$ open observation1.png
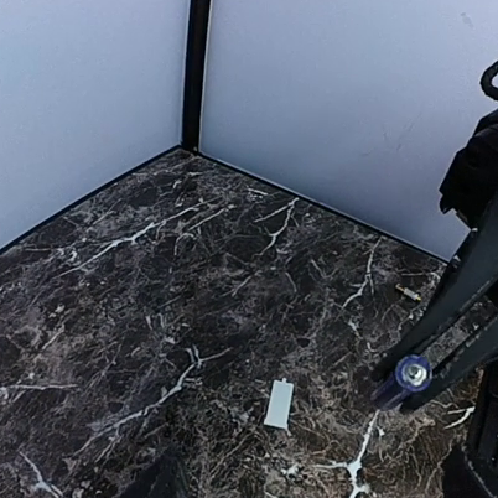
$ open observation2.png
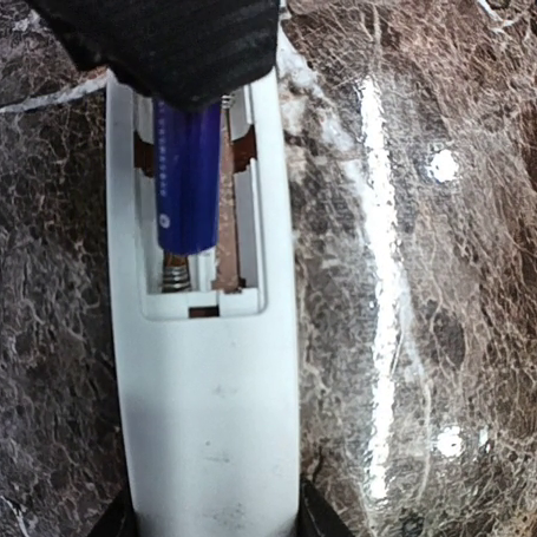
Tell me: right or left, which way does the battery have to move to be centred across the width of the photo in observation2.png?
right
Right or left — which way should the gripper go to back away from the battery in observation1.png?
left
